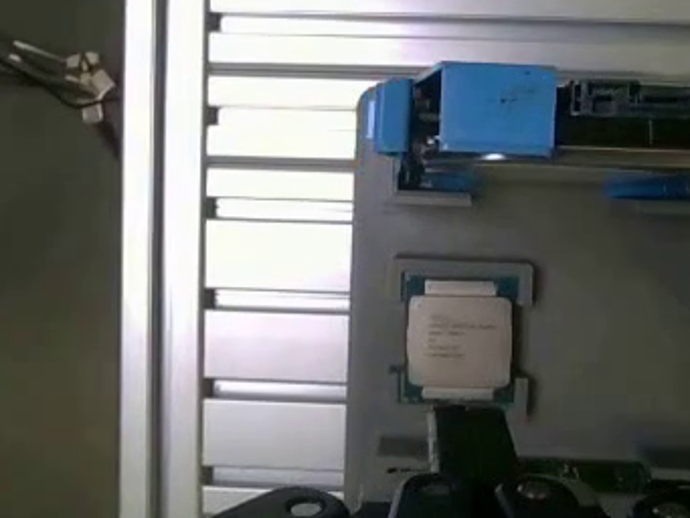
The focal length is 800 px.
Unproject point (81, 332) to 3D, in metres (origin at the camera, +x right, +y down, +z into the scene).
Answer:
(-0.387, 0.108, 1.214)

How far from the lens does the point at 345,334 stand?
34.8 centimetres

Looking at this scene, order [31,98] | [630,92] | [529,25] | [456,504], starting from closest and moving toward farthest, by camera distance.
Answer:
[456,504], [630,92], [529,25], [31,98]

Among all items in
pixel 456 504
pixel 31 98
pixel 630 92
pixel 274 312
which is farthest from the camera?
pixel 31 98

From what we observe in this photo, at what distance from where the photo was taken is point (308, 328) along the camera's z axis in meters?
0.350

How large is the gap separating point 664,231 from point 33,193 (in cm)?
105.9

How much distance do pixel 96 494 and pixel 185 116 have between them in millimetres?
1034

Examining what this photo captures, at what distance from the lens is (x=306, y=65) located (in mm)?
338

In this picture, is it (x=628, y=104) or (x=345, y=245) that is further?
(x=345, y=245)

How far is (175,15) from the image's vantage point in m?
0.347

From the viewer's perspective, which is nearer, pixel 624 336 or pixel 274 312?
pixel 624 336

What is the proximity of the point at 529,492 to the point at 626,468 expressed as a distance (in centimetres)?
24.2

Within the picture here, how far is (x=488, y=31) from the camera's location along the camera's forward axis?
0.328 metres

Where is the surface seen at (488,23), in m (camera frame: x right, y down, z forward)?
(0.061, -0.100, 0.328)

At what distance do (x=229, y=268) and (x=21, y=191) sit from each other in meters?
0.956

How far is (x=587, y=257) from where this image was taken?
0.327 m

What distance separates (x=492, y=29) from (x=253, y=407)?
0.193 meters

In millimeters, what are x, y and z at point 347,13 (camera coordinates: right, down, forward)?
(1, -105, 334)

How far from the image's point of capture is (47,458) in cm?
124.7

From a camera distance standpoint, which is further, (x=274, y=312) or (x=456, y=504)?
(x=274, y=312)

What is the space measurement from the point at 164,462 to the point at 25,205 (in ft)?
3.074

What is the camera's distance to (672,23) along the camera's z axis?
12.58 inches

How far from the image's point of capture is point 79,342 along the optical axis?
1.216 m
